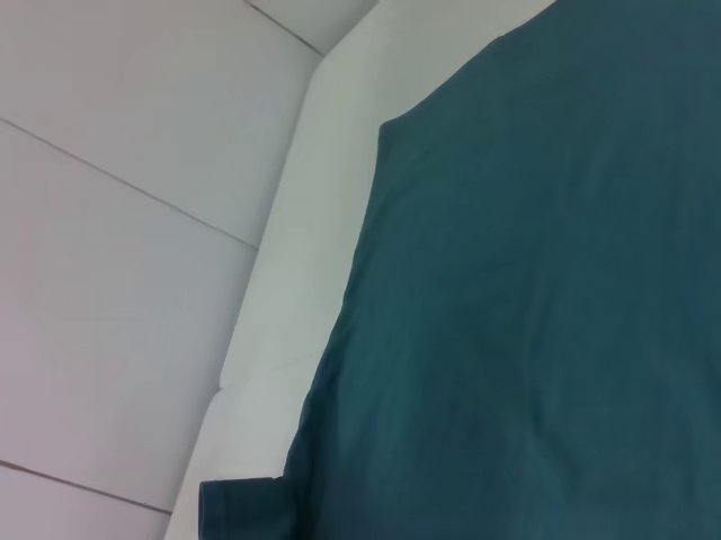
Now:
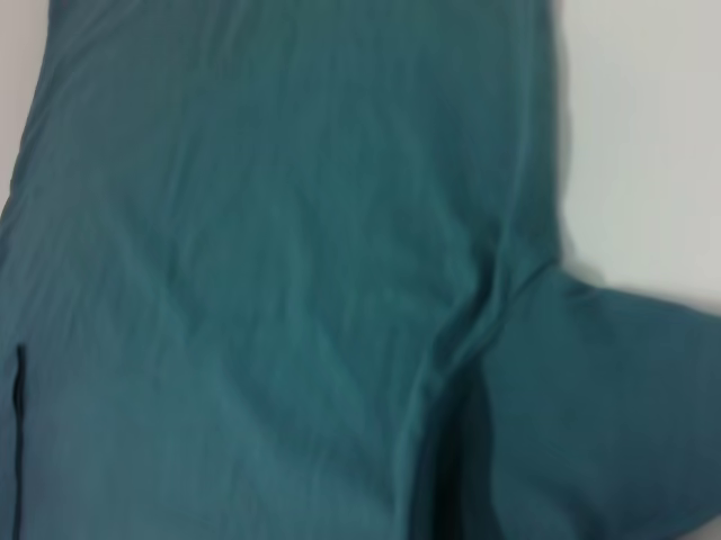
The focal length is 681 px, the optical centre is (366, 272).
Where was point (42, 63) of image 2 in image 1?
[370, 184]
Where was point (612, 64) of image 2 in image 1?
out of view
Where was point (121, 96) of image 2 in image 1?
[461, 224]
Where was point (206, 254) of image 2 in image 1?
[581, 405]
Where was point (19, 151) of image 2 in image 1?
[352, 265]
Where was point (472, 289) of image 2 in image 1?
out of view
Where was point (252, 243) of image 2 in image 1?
[644, 404]
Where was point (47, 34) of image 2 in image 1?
[374, 157]
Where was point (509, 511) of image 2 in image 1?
out of view
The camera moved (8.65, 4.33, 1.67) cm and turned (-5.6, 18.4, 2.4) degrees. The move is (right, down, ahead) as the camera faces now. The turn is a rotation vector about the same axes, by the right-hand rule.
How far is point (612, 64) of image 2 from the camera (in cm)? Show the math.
Match in image 1: out of view, so can't triangulate
Depth by eye ≈ 26.4 cm
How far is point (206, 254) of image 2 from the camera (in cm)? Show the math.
Match in image 1: (581, 405)
Lens distortion: small
Corrected for the turn = (581, 405) rotated by (5.6, -18.4, -2.4) degrees = (358, 328)
Parallax in x = 358 - 206 = 152 px
Pixels from centre = 358 - 366 = -8 px
Depth = (focal length * move right - pixels from centre * move ahead) / parallax = (681 * 8.65 - (-8) * 1.67) / 152 = (5890.65 - (-13.36)) / 152 = 5904.01 / 152 = 38.8 cm
